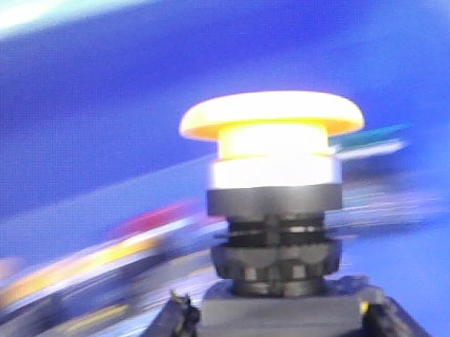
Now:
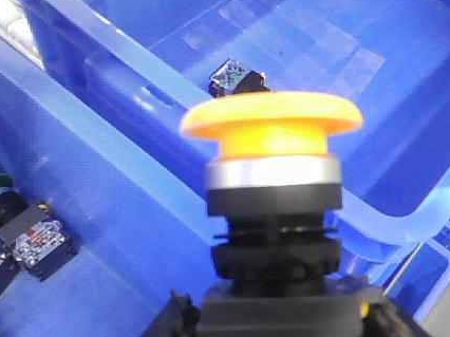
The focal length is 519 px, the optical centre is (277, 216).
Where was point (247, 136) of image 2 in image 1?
moved
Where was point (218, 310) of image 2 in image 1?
moved
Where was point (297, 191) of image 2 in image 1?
moved
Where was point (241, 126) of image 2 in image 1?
moved
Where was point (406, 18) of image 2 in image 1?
out of view
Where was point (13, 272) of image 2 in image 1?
hidden
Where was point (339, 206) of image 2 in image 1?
moved
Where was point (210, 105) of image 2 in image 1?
moved
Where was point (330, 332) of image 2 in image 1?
moved
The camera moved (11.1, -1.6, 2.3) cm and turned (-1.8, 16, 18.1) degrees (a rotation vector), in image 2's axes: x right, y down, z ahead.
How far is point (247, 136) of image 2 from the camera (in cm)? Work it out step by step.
Same point in image 1: it moved, so can't triangulate
Depth by eye ≈ 10.7 cm
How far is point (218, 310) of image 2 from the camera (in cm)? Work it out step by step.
Same point in image 1: it moved, so can't triangulate
Depth by eye ≈ 10.3 cm
